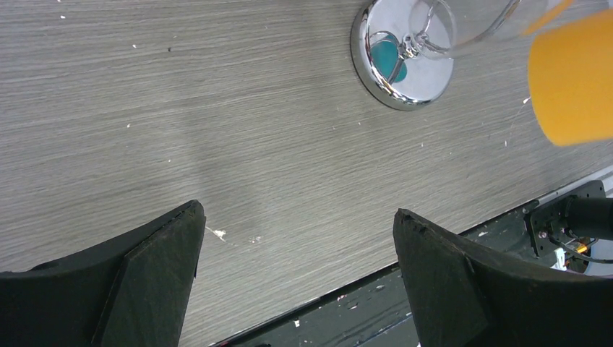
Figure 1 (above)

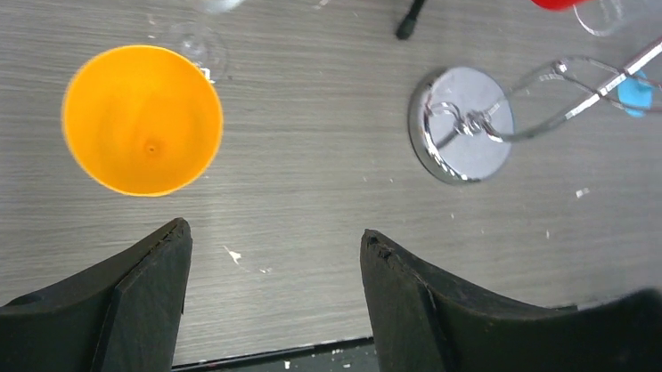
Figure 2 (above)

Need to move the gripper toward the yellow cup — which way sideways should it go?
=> Left.
